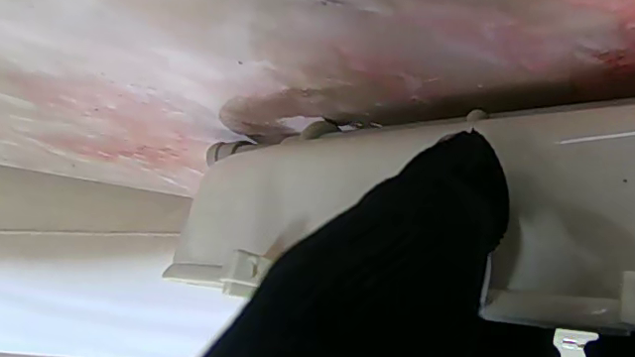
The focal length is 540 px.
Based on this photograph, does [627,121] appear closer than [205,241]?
Yes

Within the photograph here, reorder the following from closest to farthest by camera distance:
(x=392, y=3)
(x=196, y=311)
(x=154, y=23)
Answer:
(x=392, y=3) → (x=154, y=23) → (x=196, y=311)

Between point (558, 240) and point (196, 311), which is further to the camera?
point (196, 311)

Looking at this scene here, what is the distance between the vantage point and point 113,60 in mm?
215

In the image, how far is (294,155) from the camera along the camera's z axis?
19.3cm

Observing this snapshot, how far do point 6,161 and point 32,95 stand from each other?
0.20 meters

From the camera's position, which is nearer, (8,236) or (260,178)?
(260,178)

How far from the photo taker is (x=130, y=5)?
0.558ft

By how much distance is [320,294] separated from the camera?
0.07 meters

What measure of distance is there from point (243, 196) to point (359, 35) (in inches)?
3.23

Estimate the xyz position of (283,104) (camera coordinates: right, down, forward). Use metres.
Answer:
(-0.012, -0.029, 0.218)

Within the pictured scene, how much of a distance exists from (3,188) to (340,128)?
1.137 ft

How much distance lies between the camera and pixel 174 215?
473mm

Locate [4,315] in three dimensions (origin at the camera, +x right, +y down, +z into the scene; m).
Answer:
(-0.220, 0.100, 0.458)

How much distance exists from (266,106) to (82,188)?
11.90 inches

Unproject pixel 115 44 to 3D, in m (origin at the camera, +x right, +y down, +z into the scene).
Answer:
(-0.064, -0.044, 0.199)

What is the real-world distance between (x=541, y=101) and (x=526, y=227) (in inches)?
2.51

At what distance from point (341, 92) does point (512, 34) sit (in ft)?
0.24

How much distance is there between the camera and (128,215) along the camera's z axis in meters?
0.47

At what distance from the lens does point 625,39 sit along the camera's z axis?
0.12 m

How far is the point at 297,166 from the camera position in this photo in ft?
0.62

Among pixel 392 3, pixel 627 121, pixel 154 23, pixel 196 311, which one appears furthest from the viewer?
pixel 196 311

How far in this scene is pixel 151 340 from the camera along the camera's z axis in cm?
45.7
